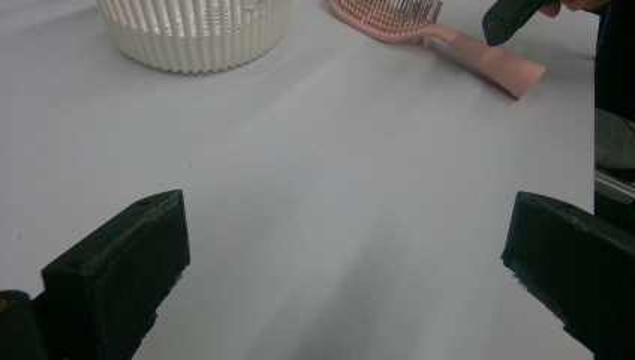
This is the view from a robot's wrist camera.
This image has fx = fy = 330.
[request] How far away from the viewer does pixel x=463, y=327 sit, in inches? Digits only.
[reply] 6.0
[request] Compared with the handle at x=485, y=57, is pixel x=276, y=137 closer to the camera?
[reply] Yes
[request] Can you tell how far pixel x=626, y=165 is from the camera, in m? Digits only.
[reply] 1.365
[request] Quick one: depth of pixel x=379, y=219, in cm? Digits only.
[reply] 18.7
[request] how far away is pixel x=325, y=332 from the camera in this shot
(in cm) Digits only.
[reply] 14.5
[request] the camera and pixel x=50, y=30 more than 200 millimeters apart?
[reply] Yes
